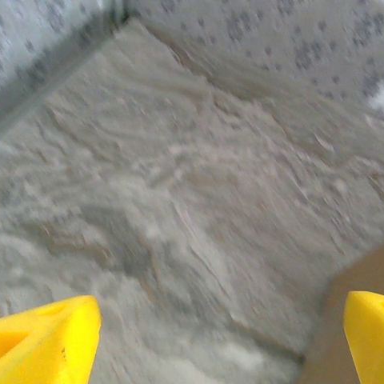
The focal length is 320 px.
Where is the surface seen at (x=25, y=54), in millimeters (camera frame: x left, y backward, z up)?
(207, -404, 171)

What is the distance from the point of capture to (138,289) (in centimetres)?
27.3

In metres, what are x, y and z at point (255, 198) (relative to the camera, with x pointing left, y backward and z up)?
(-0.071, -0.346, -0.008)

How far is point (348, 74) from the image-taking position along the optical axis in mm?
466

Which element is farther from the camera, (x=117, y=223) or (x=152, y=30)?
(x=152, y=30)

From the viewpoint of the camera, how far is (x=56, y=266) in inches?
10.76

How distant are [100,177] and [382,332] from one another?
0.297 metres

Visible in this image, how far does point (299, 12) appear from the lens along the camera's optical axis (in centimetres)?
43.2

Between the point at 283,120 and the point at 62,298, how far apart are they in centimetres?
33.8

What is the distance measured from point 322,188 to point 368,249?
0.087 m

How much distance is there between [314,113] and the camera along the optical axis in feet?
1.466

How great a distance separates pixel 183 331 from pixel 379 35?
452mm

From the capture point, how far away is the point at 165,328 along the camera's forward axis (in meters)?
0.259

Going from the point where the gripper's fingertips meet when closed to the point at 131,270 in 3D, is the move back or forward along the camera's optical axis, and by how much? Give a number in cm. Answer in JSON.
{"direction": "forward", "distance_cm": 18.9}

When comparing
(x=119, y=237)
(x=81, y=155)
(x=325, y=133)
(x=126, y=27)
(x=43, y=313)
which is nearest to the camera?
(x=43, y=313)

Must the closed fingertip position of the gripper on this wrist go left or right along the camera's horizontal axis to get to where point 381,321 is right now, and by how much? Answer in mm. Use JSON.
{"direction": "right", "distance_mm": 36}

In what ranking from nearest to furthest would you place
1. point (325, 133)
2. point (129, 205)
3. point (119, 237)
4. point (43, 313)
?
point (43, 313) → point (119, 237) → point (129, 205) → point (325, 133)

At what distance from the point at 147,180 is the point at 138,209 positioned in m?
0.036

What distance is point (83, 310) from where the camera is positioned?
8.5 centimetres

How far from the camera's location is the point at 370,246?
33.6 centimetres

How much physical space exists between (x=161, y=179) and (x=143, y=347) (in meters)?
0.163

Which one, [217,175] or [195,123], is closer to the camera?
[217,175]

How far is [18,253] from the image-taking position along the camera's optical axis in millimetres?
274

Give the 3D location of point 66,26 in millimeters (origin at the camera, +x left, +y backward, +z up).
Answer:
(177, -452, 232)

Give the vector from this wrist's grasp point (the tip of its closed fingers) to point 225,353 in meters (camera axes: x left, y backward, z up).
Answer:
(-0.019, -0.162, -0.098)

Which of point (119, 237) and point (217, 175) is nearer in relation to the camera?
point (119, 237)

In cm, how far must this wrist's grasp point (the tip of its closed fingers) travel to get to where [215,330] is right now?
19.0
